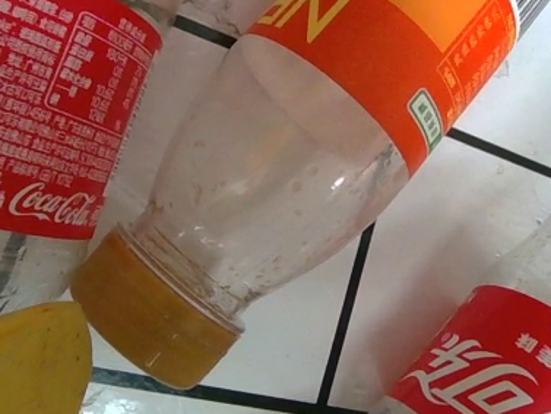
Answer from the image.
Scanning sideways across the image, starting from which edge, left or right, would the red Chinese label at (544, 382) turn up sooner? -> Right
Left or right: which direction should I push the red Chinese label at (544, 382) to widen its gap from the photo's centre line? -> Right
